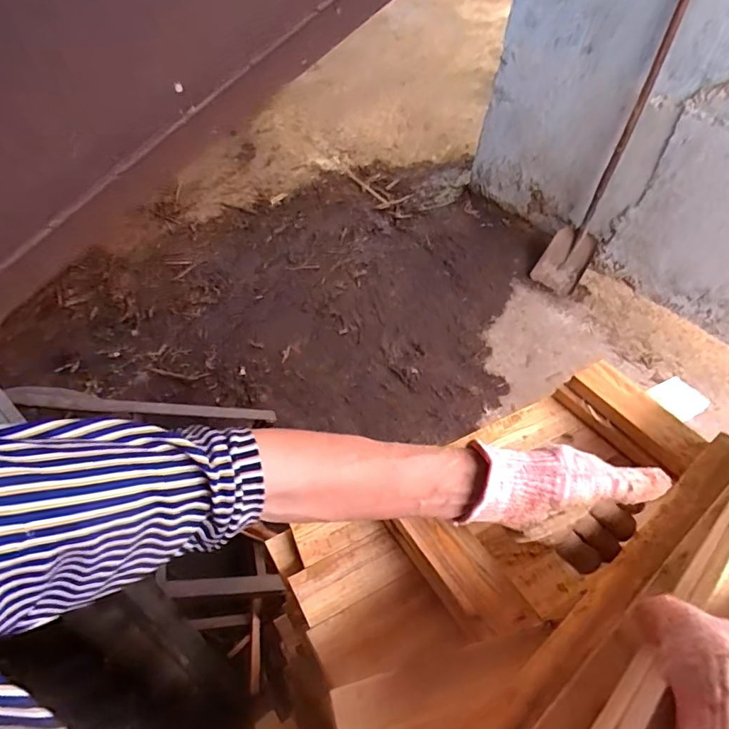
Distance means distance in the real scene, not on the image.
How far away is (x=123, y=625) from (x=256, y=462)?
1.081 metres

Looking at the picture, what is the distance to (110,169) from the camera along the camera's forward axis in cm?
71.3

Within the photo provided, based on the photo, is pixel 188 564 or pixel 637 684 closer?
pixel 637 684

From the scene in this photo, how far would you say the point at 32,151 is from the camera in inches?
25.97

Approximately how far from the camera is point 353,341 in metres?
2.951

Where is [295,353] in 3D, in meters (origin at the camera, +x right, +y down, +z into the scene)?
(-0.390, -0.045, 2.920)

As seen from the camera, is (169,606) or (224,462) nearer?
(224,462)

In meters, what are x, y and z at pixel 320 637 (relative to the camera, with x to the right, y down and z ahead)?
(-0.039, 0.245, 0.441)

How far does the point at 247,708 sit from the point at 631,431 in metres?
1.704

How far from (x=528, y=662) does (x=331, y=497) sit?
0.189m

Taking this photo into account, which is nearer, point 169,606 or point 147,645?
point 169,606

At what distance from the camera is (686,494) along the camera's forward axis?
0.474 metres

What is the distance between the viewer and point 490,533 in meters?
0.510

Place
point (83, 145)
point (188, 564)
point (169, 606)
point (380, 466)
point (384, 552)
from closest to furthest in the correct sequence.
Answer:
point (380, 466) < point (384, 552) < point (83, 145) < point (169, 606) < point (188, 564)

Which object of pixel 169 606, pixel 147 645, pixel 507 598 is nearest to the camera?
pixel 507 598

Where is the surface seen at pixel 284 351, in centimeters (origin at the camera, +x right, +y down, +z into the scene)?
(-44.9, -5.3, 290.9)

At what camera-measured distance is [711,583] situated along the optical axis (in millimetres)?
331

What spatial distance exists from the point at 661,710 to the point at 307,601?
290 millimetres

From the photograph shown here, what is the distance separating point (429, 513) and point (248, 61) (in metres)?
0.601

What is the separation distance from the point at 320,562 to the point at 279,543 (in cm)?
5.5

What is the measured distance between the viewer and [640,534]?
1.448 ft

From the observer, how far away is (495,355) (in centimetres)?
284.8

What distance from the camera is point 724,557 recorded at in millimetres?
349
